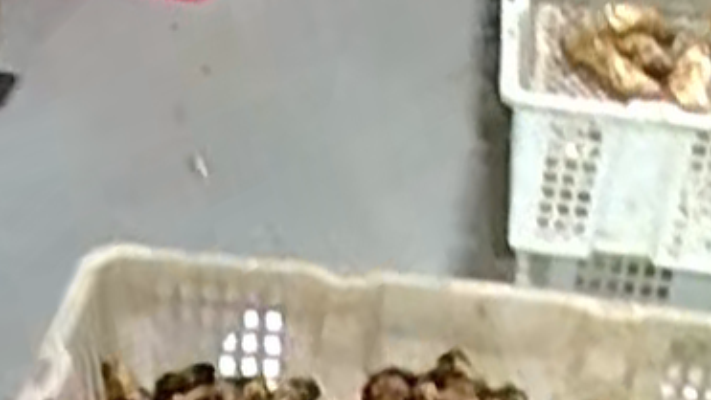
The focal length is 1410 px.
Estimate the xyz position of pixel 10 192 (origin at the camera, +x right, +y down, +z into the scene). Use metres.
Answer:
(-0.341, -0.008, 1.417)

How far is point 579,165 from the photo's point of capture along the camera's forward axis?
1.092 m

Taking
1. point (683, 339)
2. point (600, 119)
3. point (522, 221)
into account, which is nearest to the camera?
point (683, 339)

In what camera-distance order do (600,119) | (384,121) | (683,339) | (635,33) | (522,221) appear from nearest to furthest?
1. (683,339)
2. (600,119)
3. (522,221)
4. (635,33)
5. (384,121)

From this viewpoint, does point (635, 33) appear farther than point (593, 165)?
Yes

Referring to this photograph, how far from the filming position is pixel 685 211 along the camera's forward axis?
1098 mm

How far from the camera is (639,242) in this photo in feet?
3.693

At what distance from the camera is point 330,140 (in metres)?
1.740

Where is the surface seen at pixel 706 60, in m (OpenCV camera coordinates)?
(0.345, -0.138, 1.367)

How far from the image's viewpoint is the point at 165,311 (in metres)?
0.866

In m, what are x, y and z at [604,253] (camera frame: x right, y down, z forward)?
(0.206, 0.045, 1.158)

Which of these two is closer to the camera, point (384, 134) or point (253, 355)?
point (253, 355)

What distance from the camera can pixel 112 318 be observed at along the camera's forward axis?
33.69 inches

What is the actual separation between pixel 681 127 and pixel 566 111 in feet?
0.285

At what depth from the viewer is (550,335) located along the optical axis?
2.852 ft

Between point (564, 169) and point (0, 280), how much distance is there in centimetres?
58.4

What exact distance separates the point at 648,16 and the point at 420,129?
0.429 metres

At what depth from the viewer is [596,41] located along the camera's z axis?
134.9 centimetres

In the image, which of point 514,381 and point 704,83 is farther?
point 704,83

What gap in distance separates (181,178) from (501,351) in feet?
2.325

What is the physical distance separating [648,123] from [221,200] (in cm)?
74.6

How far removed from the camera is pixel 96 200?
144.3cm

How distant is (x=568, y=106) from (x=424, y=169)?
0.734 metres
